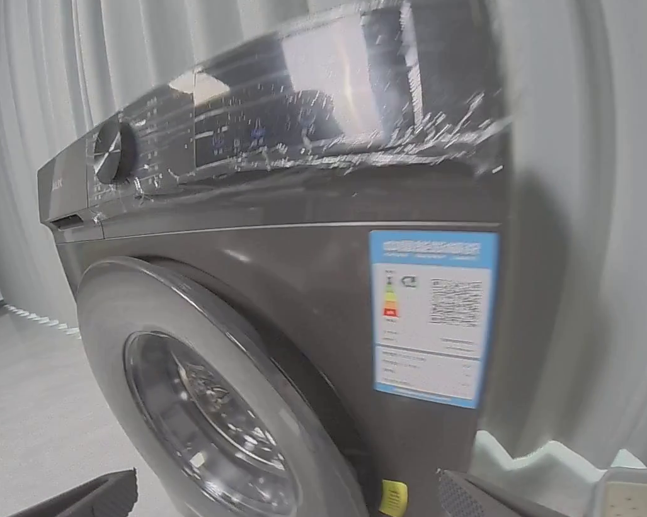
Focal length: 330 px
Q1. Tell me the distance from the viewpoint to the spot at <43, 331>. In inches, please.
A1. 74.1 in

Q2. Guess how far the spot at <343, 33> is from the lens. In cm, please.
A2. 16.5 cm

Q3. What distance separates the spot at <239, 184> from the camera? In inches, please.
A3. 8.5 in

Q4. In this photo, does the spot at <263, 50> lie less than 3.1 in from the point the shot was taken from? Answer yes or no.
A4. no

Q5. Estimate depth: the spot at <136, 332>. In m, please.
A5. 0.343 m

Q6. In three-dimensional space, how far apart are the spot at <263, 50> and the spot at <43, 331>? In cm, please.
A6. 273.2 cm

